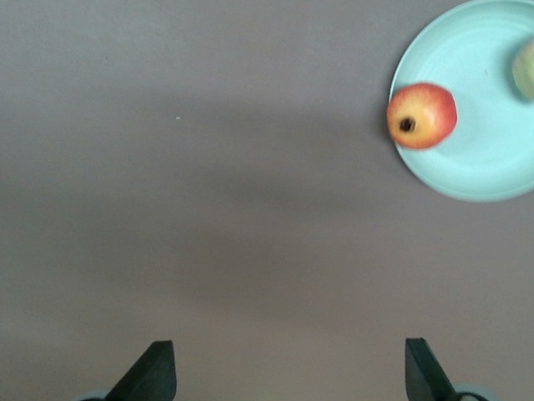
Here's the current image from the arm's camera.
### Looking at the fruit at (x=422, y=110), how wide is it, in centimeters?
7.6 centimeters.

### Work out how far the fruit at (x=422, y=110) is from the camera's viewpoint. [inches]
16.6 inches.

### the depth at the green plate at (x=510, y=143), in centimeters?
47.1 centimeters.

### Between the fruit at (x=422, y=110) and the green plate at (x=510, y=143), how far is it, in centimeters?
13.3 centimeters.

